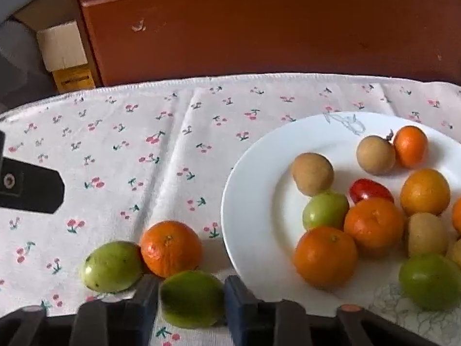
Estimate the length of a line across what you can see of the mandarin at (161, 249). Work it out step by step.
True size ≈ 3.2 cm
Endpoints: (141, 256), (199, 239)
Size in pixels = √((199 − 141)² + (256 − 239)²) = 60 px
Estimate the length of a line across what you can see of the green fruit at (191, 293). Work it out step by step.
True size ≈ 2.4 cm
Endpoints: (190, 270), (194, 329)
Size in pixels = √((194 − 190)² + (329 − 270)²) = 59 px
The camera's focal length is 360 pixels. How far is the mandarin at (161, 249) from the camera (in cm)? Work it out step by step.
Distance from the camera = focal length × true size / size in pixels = 360 × 3.2 / 60 = 19.2 cm
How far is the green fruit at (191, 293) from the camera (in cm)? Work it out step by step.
Distance from the camera = focal length × true size / size in pixels = 360 × 2.4 / 59 = 14.6 cm
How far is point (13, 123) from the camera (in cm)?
37.7
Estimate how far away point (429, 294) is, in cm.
13.9
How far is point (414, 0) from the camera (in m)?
0.256
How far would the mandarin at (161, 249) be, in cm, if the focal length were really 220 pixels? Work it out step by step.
Distance from the camera = focal length × true size / size in pixels = 220 × 3.2 / 60 = 11.7 cm
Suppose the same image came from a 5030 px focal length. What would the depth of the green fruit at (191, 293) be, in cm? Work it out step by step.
Distance from the camera = focal length × true size / size in pixels = 5030 × 2.4 / 59 = 204.6 cm
